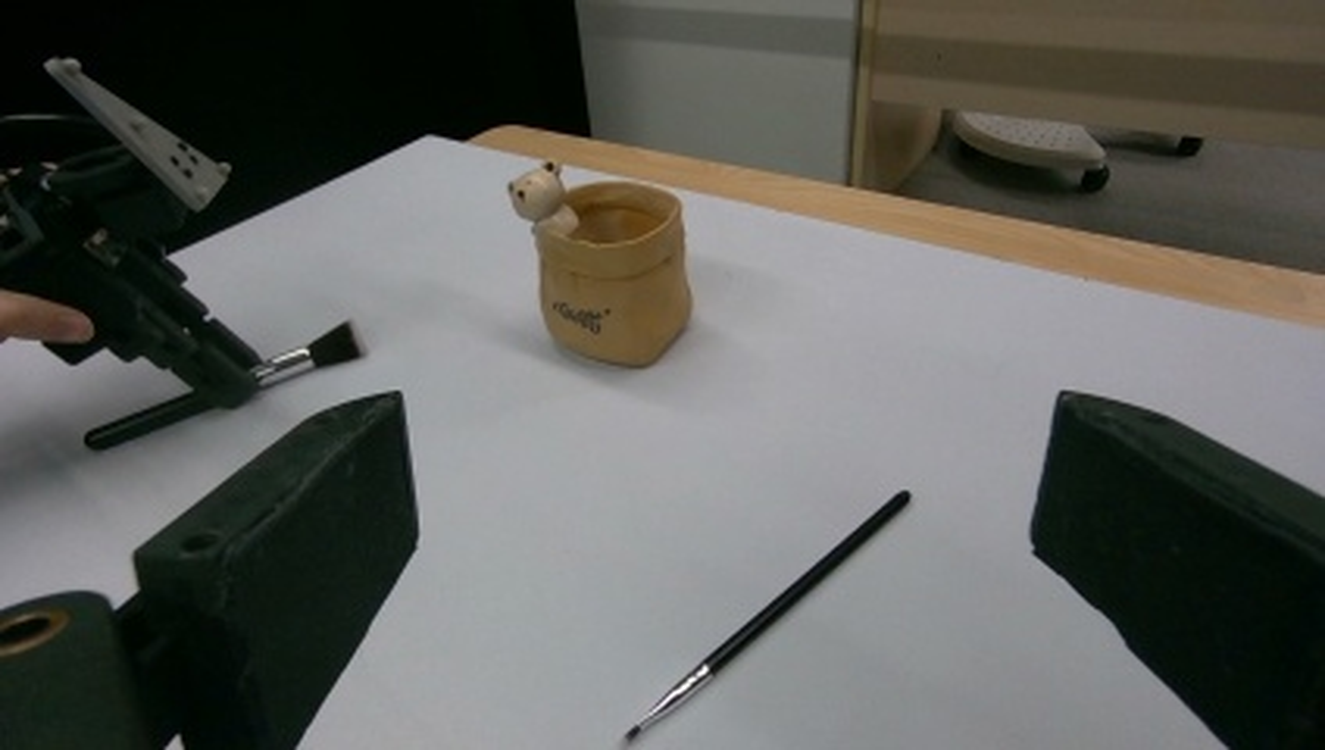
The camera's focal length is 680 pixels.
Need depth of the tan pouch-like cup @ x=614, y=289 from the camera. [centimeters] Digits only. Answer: 33.8
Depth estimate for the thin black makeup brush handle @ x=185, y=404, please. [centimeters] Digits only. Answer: 37.2
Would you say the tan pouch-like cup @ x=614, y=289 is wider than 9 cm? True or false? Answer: false
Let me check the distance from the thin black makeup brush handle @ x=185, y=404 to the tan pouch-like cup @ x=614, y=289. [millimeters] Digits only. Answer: 248
